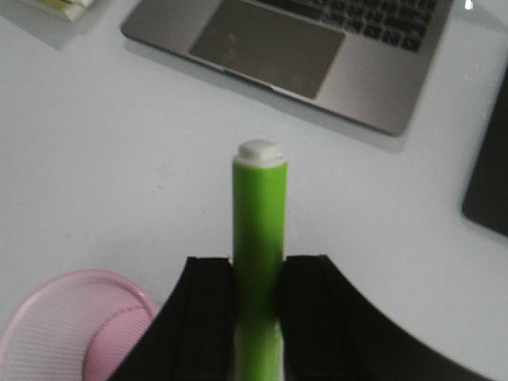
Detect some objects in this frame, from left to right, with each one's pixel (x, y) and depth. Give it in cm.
1. pink round object: [79, 325]; 25.5 cm
2. gray laptop: [366, 62]; 37.7 cm
3. black rectangular object: [485, 202]; 31.9 cm

